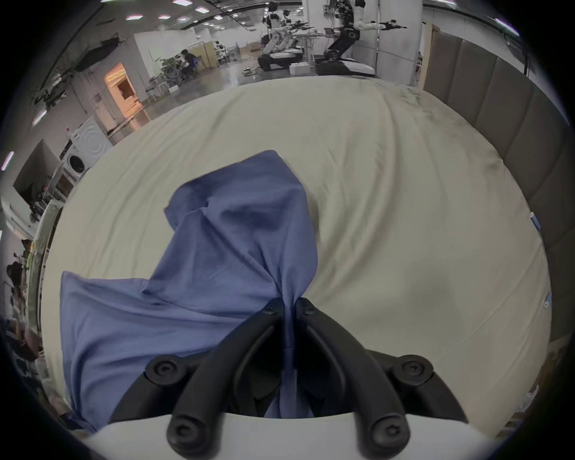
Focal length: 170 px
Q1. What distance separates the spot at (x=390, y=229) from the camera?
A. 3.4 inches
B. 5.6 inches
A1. B

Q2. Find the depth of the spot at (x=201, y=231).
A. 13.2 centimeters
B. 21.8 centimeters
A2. A

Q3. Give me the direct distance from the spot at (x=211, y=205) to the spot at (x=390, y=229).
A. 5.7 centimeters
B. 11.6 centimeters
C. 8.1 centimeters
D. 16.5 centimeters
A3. D

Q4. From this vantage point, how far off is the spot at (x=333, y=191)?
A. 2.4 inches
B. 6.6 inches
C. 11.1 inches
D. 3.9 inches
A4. B

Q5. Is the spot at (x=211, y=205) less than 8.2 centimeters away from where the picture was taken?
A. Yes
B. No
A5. B

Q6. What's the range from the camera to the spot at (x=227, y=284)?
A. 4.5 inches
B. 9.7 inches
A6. A

